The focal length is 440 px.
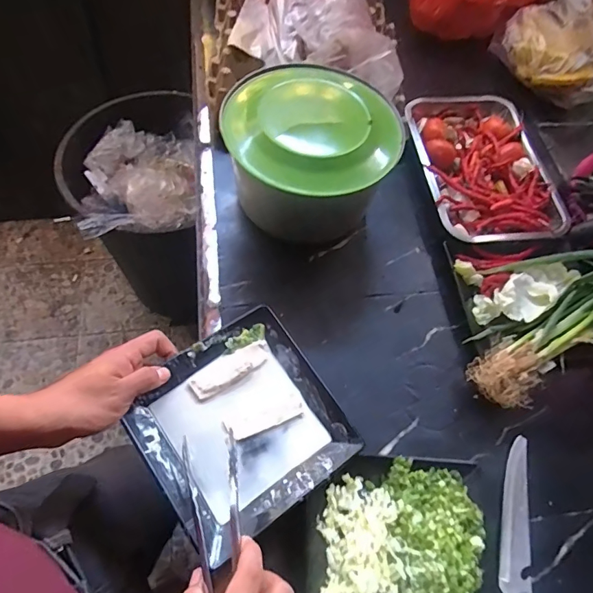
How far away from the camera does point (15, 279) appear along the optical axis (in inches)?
58.44

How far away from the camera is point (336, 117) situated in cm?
54.8

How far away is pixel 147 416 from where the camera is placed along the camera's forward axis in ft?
1.497

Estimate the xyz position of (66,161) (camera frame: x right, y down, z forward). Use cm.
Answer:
(-61.1, -35.9, 116.2)

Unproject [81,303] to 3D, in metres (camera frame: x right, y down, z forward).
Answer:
(-0.719, 0.024, 1.459)

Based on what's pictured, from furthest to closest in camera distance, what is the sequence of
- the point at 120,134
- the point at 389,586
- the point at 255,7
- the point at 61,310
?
1. the point at 61,310
2. the point at 120,134
3. the point at 255,7
4. the point at 389,586

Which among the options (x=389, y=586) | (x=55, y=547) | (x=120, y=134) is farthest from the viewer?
(x=120, y=134)

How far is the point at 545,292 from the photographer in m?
0.607

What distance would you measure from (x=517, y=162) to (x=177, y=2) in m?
0.919

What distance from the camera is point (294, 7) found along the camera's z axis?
670mm

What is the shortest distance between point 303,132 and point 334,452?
37.4 cm

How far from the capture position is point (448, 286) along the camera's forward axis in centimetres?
64.1

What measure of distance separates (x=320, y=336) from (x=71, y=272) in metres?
1.234

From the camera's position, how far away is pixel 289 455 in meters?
0.470

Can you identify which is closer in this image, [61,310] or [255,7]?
[255,7]

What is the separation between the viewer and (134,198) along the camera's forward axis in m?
1.041

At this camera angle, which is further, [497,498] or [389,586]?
[497,498]

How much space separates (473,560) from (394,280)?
351 mm

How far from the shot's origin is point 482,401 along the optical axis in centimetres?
56.2

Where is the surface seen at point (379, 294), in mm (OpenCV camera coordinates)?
(119, -3, 622)

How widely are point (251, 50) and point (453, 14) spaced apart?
0.429m

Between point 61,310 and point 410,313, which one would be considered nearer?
point 410,313

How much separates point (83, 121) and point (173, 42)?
13.65 inches
